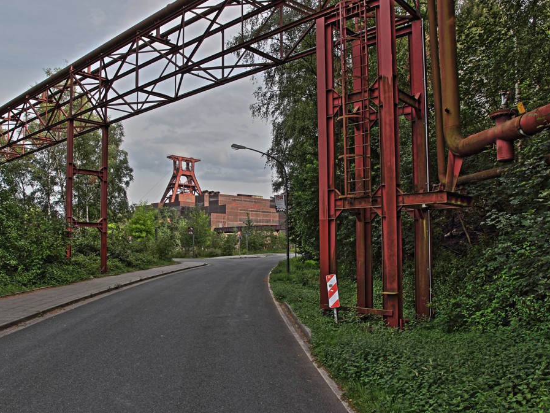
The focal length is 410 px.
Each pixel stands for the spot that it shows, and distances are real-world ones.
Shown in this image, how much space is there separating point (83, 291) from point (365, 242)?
1021 centimetres

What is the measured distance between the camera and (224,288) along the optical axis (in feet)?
52.4

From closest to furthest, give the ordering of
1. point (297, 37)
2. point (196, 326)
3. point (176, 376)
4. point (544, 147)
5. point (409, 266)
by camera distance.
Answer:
1. point (176, 376)
2. point (544, 147)
3. point (196, 326)
4. point (409, 266)
5. point (297, 37)

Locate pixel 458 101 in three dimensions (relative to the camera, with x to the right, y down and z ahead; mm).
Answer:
(3391, -1935, 7727)

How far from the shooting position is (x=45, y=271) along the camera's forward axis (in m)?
15.7

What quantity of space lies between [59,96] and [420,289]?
1895cm

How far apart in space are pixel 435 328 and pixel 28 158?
36406 mm

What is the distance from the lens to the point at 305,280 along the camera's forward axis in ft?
56.8

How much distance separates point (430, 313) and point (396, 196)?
7.90ft

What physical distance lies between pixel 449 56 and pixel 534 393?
5904 millimetres

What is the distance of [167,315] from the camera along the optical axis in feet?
32.9

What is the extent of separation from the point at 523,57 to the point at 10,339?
41.3ft

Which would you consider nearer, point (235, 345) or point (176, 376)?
point (176, 376)

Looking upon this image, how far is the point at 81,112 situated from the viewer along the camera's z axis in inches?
722

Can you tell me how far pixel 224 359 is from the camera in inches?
250

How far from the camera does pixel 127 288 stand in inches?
627

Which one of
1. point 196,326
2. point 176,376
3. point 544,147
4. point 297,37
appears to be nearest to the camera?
point 176,376

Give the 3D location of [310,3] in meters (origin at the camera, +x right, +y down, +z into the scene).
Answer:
(1.58, -9.06, 18.49)

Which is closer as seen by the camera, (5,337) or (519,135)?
(519,135)

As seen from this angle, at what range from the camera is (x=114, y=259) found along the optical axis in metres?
23.3

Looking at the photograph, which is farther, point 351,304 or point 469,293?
point 351,304

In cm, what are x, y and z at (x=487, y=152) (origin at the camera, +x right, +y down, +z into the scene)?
(481, -122, 950)

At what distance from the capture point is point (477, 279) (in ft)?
25.7
